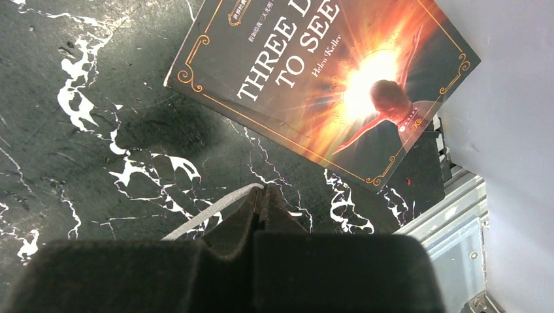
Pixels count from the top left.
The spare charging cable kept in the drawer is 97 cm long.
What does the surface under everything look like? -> It is a dark, marble-patterned surface with white veins.
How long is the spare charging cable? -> The spare charging cable is 97 cm long.
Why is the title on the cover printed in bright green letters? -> The title letters are white, not green.
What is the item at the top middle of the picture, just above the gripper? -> A book
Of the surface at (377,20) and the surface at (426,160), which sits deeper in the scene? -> The surface at (426,160) is further away.
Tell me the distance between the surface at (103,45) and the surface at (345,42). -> Just about 155 millimeters.
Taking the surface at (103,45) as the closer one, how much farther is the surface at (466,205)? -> That's about 181 millimeters.
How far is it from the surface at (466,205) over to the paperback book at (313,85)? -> It comes to 271 millimeters.
